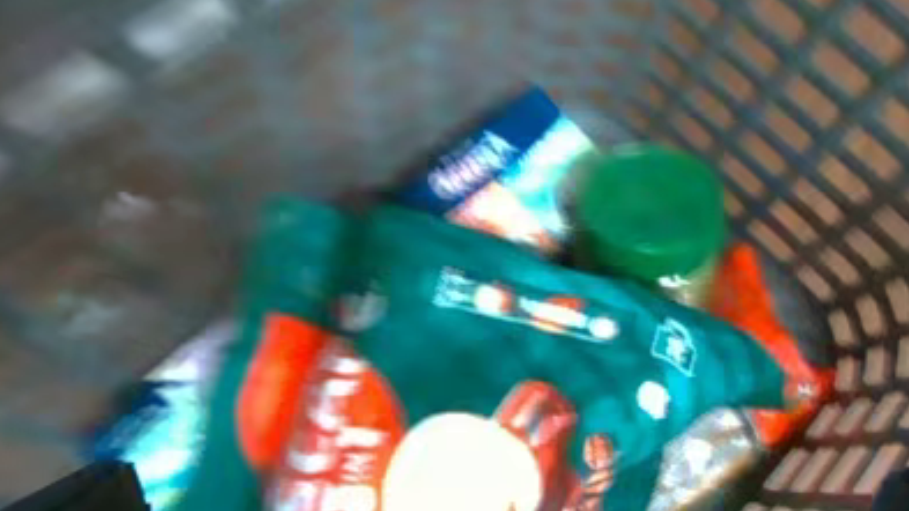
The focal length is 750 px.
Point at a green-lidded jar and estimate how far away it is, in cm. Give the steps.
Position in the image: (653, 225)
Opposite edges: (580, 193), (724, 241)
Size in the image = √((724 − 580)² + (241 − 193)²) = 152 px
Actual size ≈ 6.7 cm
Depth = focal length × actual size ÷ size in the image = 750 × 6.7 ÷ 152 = 33.1 cm
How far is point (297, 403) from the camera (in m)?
0.25
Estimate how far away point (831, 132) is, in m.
0.33
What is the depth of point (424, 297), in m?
0.26
